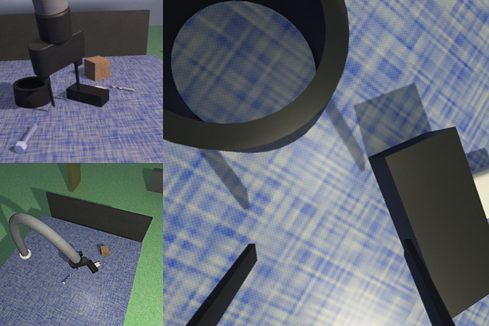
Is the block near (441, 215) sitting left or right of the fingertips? right
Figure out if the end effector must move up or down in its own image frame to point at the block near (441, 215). up
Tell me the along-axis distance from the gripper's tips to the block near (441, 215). 0.015 m
